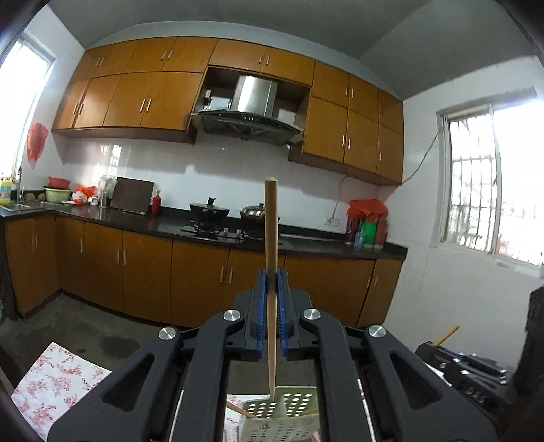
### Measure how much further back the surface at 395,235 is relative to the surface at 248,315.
5.8 feet

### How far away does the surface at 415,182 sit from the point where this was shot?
5.3 feet

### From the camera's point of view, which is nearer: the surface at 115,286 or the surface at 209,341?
the surface at 209,341

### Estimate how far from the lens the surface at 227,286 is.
4.4 feet

